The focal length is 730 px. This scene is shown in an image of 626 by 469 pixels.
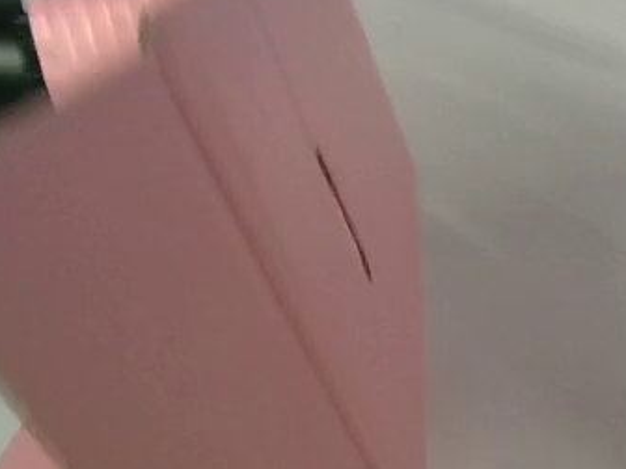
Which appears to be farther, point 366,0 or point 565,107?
point 366,0

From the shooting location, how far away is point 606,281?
0.351 m

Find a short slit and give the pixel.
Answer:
[341, 218]

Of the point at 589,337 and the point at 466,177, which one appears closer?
the point at 589,337

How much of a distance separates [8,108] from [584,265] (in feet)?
0.876

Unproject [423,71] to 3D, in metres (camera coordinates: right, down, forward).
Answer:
(0.080, -0.116, 0.531)

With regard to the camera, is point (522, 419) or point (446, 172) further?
point (446, 172)

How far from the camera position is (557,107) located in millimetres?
454

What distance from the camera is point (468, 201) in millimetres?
426

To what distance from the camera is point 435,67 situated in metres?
0.529

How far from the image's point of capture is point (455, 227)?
41.4cm

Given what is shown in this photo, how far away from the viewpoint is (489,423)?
12.69 inches

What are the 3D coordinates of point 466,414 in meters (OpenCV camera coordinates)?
(0.072, 0.084, 0.331)

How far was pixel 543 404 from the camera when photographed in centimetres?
31.8

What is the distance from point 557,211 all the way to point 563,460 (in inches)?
5.92

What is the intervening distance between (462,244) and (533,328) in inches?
2.88

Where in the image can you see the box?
(220,348)

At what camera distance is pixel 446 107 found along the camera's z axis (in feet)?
1.622

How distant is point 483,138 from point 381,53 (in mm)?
144
